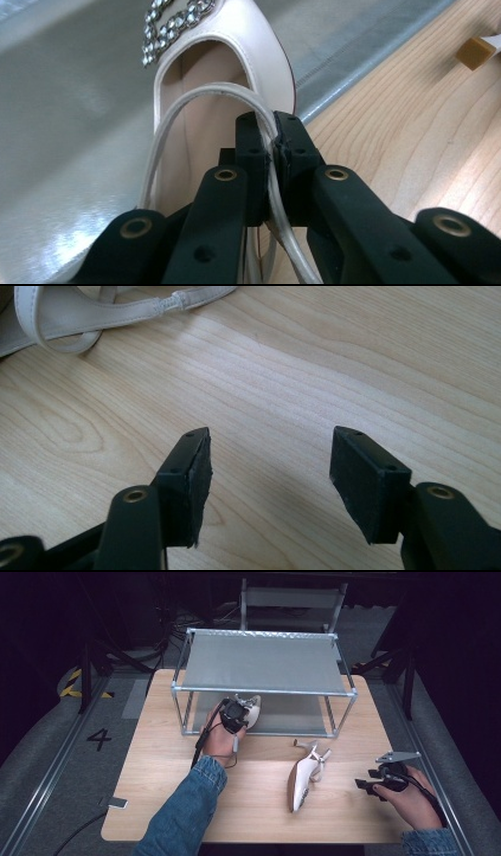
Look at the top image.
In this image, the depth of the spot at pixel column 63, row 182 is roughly 7.0 in.
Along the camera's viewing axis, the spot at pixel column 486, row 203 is 6.4 in out.
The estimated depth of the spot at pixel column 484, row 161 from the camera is 6.8 in.
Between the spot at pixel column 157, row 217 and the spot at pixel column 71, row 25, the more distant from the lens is the spot at pixel column 71, row 25.
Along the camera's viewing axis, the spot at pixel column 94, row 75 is 8.2 in out.
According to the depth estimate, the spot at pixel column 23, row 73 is 8.3 in from the camera.
